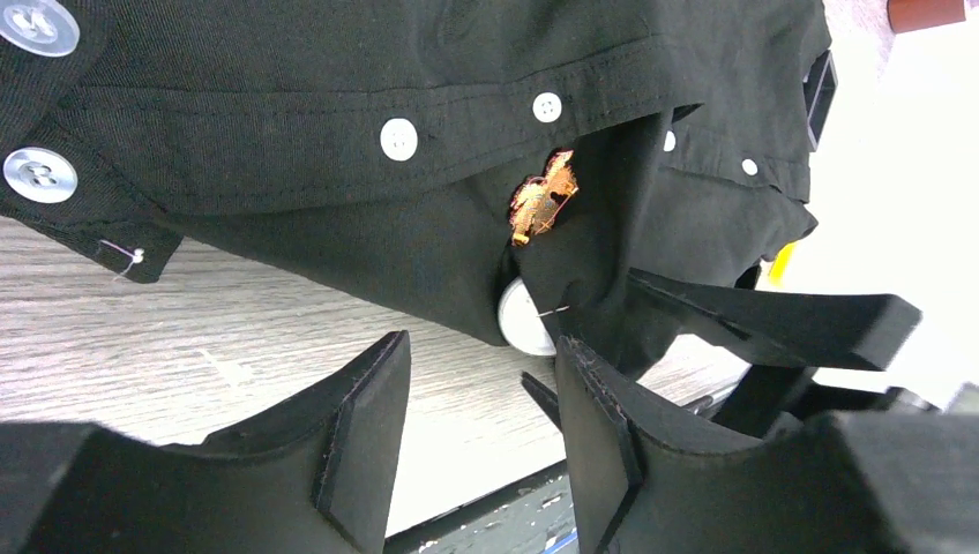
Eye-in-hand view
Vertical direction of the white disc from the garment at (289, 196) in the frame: down
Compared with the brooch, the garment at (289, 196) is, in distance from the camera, closer.
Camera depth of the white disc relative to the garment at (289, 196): farther.
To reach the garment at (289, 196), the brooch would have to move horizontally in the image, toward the left.
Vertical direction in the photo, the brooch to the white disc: down.
